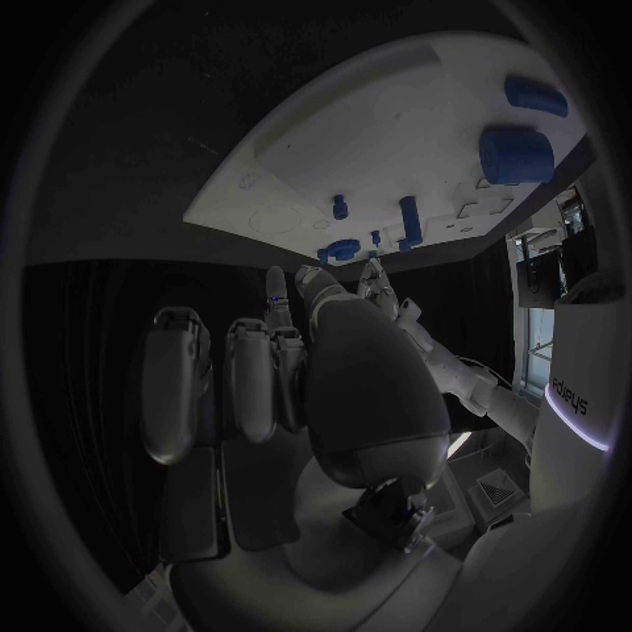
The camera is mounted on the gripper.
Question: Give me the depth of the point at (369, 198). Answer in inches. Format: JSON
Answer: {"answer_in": 5.7}

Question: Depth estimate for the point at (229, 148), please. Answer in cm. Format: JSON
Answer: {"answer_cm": 9.4}

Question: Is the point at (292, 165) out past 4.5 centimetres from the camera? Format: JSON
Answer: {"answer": true}

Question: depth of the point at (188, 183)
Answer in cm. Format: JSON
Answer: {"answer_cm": 11.1}

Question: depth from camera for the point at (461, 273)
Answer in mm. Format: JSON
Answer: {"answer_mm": 1031}

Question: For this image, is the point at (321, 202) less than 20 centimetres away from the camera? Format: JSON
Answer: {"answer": true}

